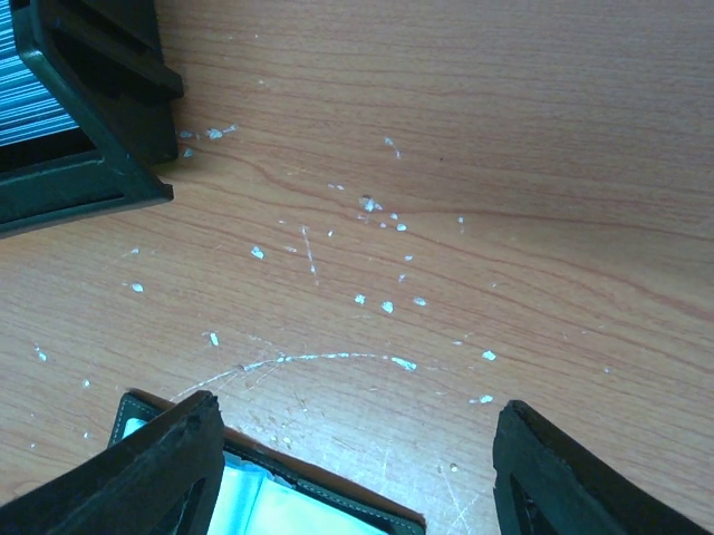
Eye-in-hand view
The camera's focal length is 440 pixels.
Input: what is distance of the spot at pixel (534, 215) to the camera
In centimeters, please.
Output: 17cm
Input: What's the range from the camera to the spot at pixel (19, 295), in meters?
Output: 0.24m
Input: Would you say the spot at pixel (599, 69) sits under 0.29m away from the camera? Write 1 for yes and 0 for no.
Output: 1
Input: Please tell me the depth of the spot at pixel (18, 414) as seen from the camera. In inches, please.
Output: 9in
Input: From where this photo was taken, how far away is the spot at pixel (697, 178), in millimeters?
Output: 155mm
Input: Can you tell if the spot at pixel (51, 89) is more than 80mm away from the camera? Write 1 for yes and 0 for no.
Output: 1
